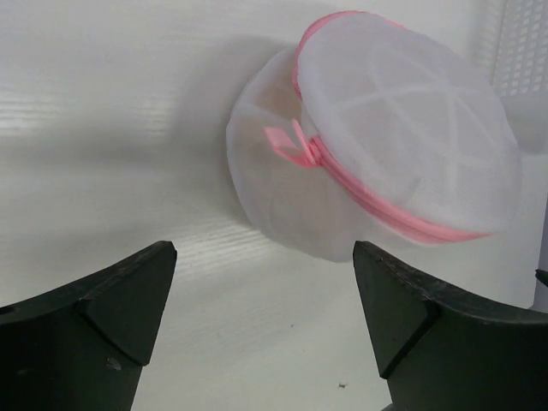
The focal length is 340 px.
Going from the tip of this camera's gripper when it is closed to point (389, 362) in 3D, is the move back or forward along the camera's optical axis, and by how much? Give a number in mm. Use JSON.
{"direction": "back", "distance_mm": 43}

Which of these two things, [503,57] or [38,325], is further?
[503,57]

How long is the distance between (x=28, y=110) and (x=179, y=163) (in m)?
0.088

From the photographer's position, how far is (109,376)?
92mm

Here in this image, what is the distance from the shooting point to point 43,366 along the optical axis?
6.6 centimetres

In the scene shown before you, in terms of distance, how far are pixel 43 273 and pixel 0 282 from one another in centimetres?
2.0

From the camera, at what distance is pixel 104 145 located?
20.6 centimetres

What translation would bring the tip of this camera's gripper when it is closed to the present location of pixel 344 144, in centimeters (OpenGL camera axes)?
(3.6, 4.6, -0.1)

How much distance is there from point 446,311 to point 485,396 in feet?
0.053

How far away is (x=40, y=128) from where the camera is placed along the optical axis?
187 millimetres

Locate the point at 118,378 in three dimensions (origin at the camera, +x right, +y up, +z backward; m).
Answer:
(-0.046, -0.049, -0.097)

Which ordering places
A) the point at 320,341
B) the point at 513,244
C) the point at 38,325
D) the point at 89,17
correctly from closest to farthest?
1. the point at 38,325
2. the point at 89,17
3. the point at 320,341
4. the point at 513,244

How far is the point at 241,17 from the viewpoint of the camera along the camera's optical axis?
241mm

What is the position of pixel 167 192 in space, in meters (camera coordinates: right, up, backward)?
(-0.076, 0.013, -0.232)

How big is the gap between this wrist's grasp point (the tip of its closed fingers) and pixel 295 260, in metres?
0.162

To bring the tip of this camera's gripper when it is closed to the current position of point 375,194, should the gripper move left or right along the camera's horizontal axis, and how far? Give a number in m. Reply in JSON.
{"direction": "right", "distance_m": 0.050}

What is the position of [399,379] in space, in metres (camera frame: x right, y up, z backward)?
(0.036, -0.050, -0.098)

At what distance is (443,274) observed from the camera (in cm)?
45.8

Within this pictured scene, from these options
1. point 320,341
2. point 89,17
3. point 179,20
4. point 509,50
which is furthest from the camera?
point 509,50

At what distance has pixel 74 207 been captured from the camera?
7.99 inches

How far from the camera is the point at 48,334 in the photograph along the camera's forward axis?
0.068 m

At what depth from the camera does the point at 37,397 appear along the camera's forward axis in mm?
68

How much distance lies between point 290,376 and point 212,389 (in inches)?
3.31

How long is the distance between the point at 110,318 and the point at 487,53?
20.46 inches

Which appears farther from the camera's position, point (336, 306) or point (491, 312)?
point (336, 306)

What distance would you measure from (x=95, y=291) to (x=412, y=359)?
0.283 ft

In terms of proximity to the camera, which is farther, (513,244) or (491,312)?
(513,244)
